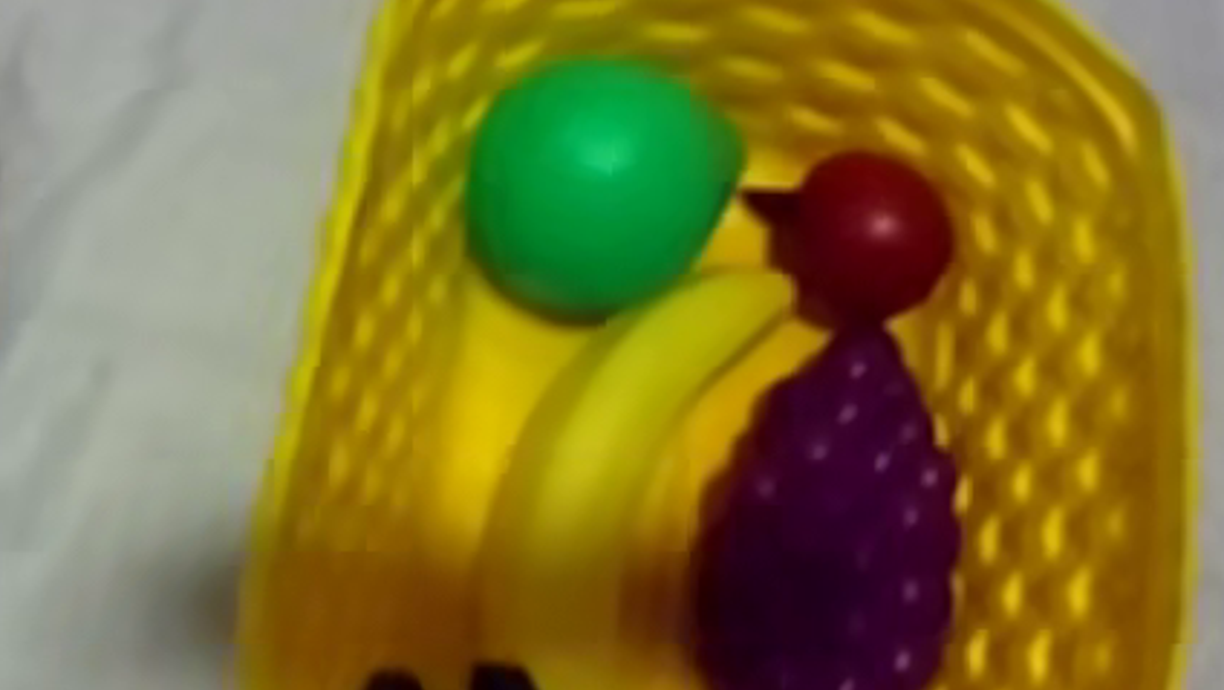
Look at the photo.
Seen from the camera, of the green pear and the banana the further one is the banana.
The width across the green pear works out to 0.06 meters.
The straight-line distance between the small red fruit near (864, 232) and the green pear near (593, 189) is 0.07 meters.
